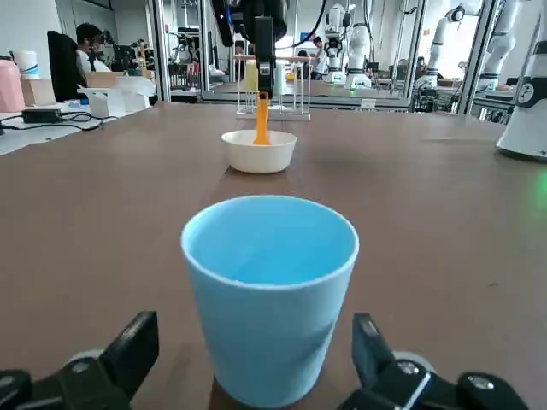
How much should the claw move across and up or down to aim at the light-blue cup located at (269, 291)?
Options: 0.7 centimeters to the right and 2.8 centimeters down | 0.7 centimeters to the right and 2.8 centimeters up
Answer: 0.7 centimeters to the right and 2.8 centimeters up
